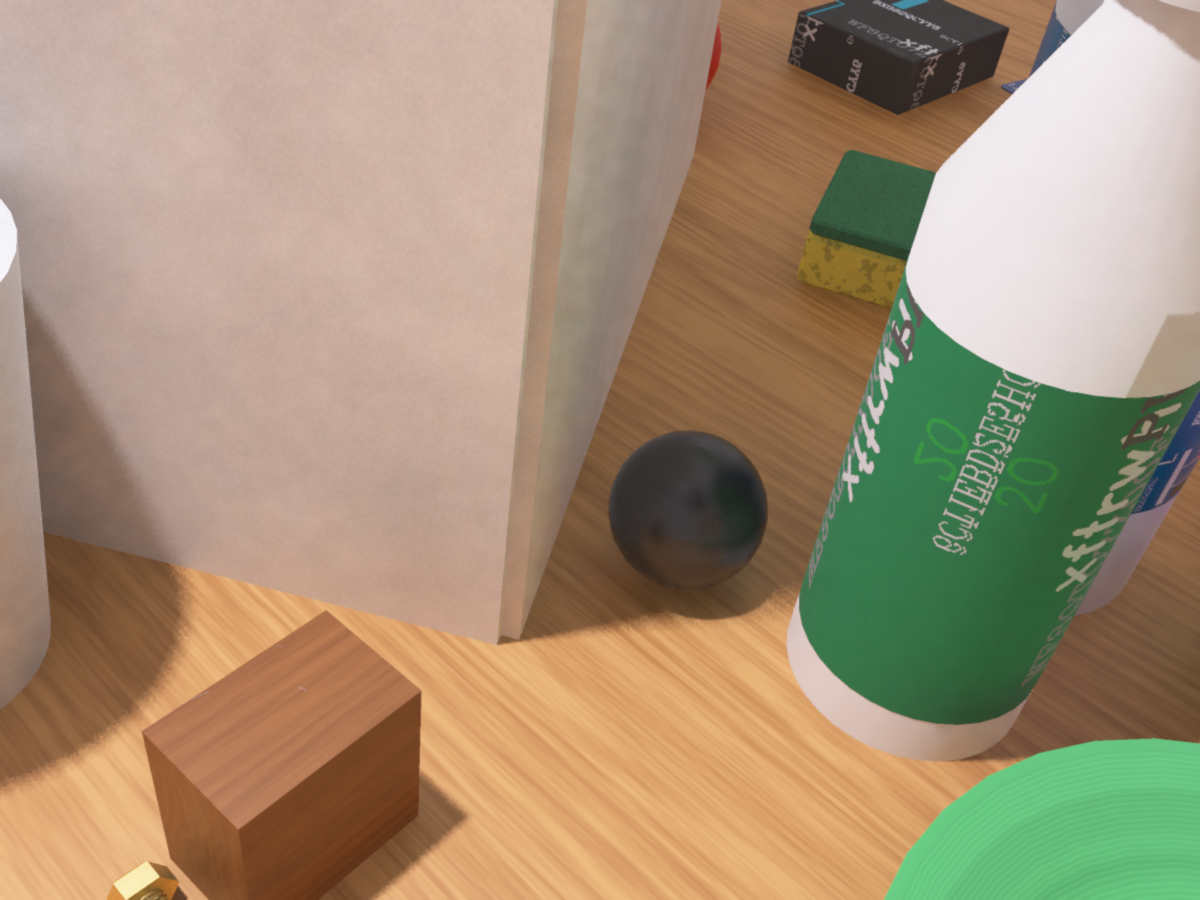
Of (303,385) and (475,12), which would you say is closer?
(475,12)

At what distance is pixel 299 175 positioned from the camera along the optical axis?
233 mm

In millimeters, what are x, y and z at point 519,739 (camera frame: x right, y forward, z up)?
(-19, 287, -69)

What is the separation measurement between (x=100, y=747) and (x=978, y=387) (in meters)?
0.21

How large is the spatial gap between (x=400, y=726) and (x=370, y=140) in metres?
0.11

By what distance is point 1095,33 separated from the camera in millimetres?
207

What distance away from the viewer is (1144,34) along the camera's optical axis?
200mm

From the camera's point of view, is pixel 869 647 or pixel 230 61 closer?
pixel 230 61

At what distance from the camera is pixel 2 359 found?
227mm

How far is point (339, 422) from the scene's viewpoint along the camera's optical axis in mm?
271

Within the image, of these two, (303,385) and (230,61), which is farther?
(303,385)

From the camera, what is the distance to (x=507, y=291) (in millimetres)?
239

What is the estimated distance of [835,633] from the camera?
11.36 inches

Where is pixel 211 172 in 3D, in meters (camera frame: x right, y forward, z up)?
(-0.076, 0.237, 0.055)

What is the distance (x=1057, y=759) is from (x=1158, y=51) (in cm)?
15.6

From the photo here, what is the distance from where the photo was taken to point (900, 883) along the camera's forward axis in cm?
24.5

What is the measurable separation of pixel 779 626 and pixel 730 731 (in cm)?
3.9

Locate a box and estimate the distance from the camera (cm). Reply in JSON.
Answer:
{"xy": [897, 49], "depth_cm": 57.6}
